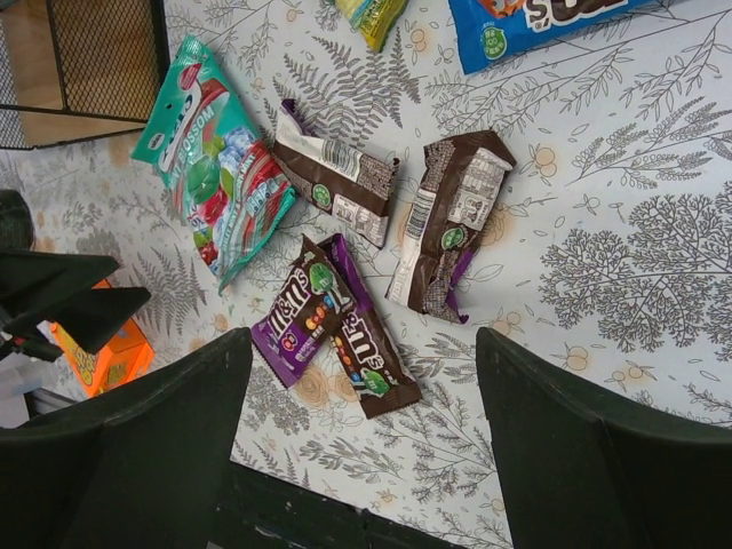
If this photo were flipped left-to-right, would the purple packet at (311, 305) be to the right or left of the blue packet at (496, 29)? right
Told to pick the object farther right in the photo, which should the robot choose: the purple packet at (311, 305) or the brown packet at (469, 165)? the brown packet
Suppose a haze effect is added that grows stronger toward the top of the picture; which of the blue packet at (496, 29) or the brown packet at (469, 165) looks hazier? the blue packet
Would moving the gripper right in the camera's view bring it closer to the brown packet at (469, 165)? yes
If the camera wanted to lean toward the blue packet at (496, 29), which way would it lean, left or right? right
